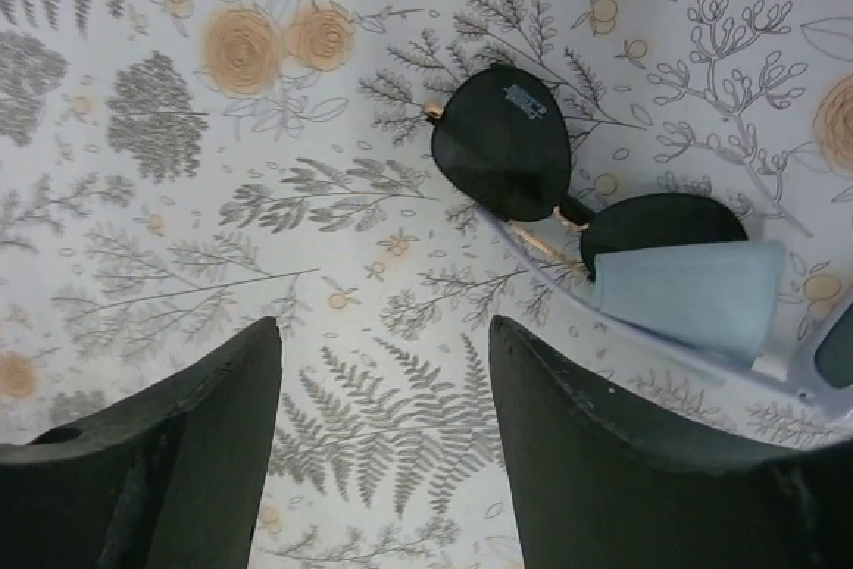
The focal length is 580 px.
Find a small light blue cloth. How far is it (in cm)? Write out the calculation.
Location: (708, 296)
Endpoints: (596, 270), (774, 307)
Size in pixels = √((774 - 596)² + (307 - 270)²) = 182 px
Actual size ≈ 6.5 cm
Distance = focal length · actual size / size in pixels = 580 · 6.5 / 182 = 20.7 cm
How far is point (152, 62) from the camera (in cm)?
28.4
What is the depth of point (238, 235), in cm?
29.2
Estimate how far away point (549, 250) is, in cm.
25.3
